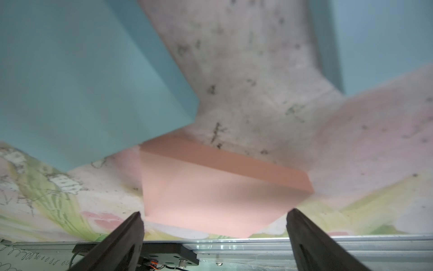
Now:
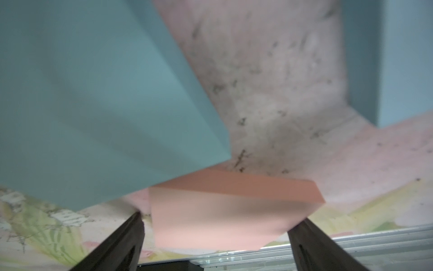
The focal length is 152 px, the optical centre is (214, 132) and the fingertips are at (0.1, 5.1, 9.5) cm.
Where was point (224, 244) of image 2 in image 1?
[215, 227]
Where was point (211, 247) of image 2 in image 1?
[202, 230]
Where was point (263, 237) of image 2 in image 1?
[253, 224]
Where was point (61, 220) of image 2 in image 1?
[59, 185]
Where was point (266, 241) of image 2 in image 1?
[255, 229]
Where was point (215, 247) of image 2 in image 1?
[206, 231]
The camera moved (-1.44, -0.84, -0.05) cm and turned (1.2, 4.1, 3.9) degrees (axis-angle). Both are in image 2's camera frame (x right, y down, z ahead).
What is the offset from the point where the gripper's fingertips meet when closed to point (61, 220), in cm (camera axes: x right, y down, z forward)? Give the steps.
Same point in image 1: (59, 185)
Lens distortion: small
Without the rotation = (59, 185) rotated by (-1.2, -4.1, -3.9) degrees = (38, 205)
Shift in x = 38 - 61 = -23 px
Pixels from centre = 38 - 214 = -176 px
Depth = (focal length * move right - pixels from centre * move ahead) / shift = (152 * (-1.44) - (-176) * (-0.05)) / (-23) = (-218.88 - 8.8) / (-23) = -227.68 / (-23) = 9.9 cm
Right of the camera ~ -10.0 cm
Down from the camera ~ 5.3 cm
From the fingertips = (right, down, depth) - fingertips = (-10.0, 5.3, 9.9) - (0.1, 5.1, 9.5) = (-10.1, 0.2, 0.4) cm
Would the fingertips close on that exact spot? no
